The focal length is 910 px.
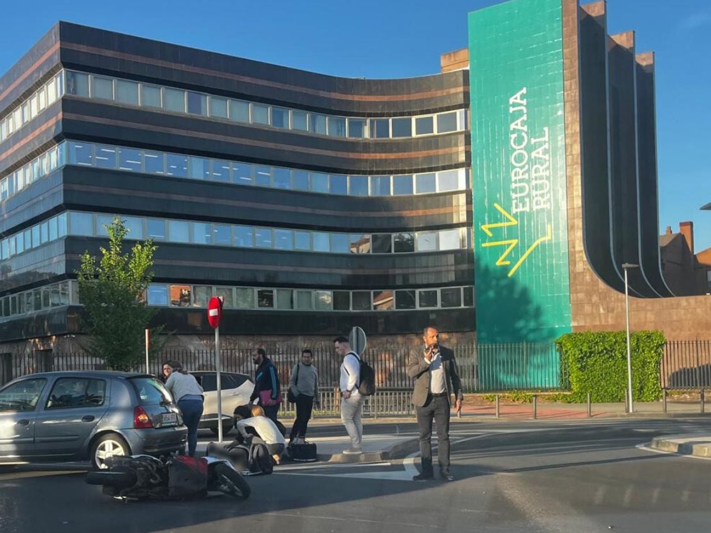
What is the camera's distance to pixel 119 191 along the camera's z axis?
41.6 m

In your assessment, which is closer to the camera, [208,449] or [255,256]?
[208,449]

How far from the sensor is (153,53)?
141 feet

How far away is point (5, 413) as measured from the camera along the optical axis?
12.3 meters

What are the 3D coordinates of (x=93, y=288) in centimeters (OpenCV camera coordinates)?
(-917, 76, 3170)

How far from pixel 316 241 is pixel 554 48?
15.4m

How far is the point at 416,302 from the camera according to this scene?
1948 inches

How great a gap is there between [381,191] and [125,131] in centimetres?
1464

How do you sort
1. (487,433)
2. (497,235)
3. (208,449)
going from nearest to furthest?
(208,449)
(487,433)
(497,235)

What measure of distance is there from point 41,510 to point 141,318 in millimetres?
23163

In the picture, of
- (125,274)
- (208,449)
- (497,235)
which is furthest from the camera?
(497,235)

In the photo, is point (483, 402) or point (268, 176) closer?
point (483, 402)

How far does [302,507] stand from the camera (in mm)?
9478

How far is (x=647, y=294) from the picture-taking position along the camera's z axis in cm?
4293

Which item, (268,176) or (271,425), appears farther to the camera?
(268,176)

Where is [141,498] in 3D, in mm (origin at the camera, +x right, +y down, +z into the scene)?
(-2382, 2593, 10096)

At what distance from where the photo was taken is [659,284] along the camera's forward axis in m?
47.5

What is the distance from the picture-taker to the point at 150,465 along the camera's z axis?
991 centimetres

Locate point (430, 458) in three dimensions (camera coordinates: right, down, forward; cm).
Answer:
(95, 244, 1164)

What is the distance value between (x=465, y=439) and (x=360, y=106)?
3354 centimetres

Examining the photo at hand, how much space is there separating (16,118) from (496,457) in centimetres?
3781

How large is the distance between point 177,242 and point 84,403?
31493mm

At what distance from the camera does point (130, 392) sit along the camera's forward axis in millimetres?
12316
